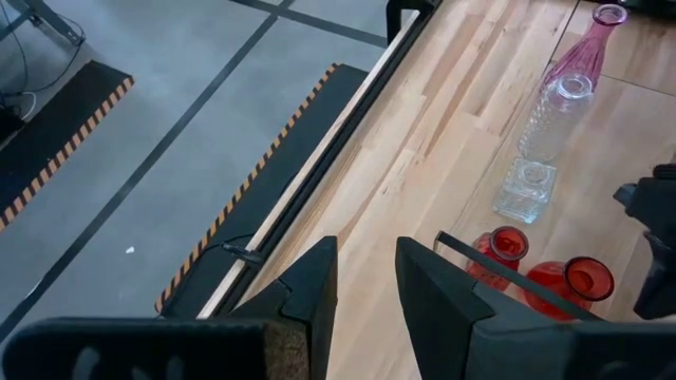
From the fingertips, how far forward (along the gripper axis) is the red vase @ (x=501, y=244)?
approximately 0.215 m
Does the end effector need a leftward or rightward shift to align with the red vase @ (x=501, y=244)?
right
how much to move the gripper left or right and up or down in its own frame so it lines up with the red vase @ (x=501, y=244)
right: 0.155 m, then down: 0.114 m
